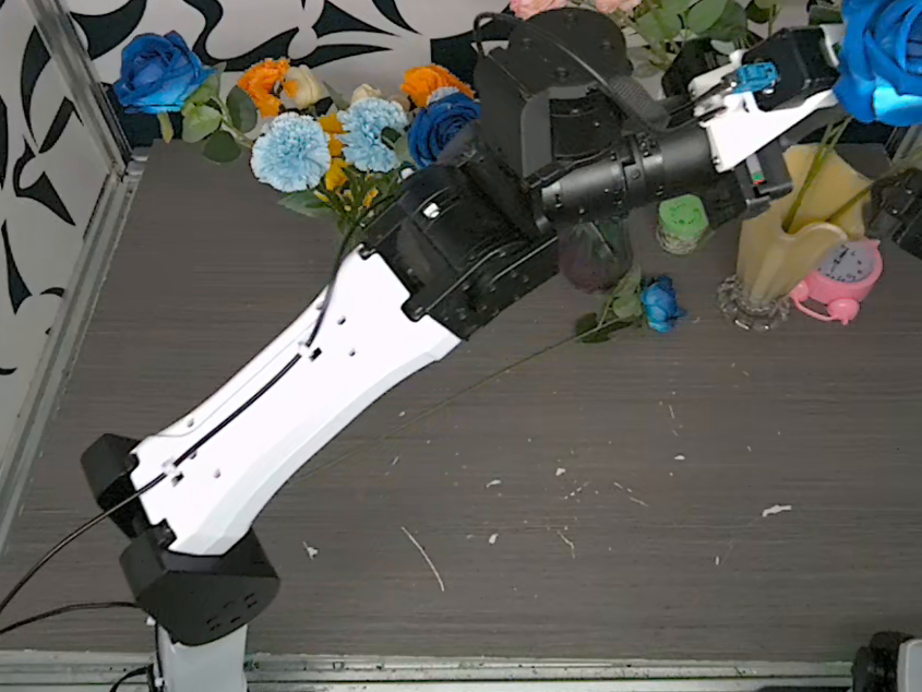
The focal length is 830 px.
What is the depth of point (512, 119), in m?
0.38
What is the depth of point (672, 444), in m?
0.94
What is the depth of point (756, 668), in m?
0.81
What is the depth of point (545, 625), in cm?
81.7
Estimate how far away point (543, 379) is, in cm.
99.8
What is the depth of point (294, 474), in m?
0.46
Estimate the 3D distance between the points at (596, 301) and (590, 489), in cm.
24.7
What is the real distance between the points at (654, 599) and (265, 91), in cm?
63.9
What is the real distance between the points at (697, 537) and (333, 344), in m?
0.61
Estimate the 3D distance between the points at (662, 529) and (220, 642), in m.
0.53
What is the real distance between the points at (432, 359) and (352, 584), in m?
0.52
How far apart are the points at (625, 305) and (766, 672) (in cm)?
41.5
